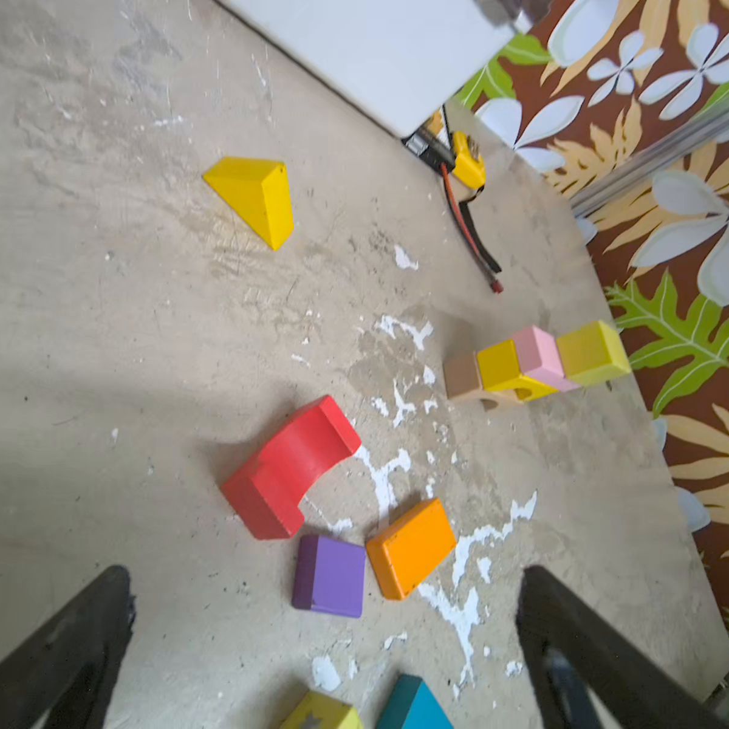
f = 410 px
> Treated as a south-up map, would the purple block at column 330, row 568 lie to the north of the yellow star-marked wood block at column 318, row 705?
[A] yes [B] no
[B]
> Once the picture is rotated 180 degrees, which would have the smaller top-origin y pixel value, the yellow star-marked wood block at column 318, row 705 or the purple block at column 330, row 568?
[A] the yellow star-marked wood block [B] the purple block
[A]
